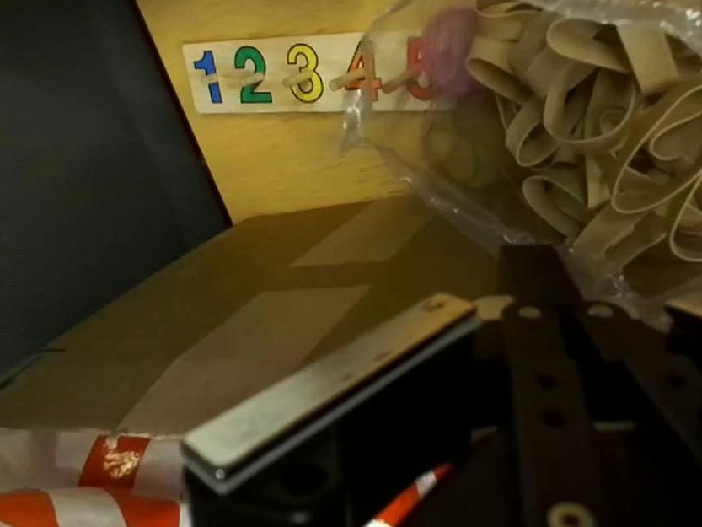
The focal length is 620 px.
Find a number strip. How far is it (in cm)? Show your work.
Pixel: (278, 63)
Edges: (313, 36), (315, 111)
Span in the image = √((315 − 313)² + (111 − 36)²) = 75 px
Actual span ≈ 5.3 cm
Distance from the camera = focal length × actual span / span in the image = 620 × 5.3 / 75 = 43.8 cm
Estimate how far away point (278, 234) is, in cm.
44.2
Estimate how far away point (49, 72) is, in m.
0.445
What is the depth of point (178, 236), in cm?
52.8
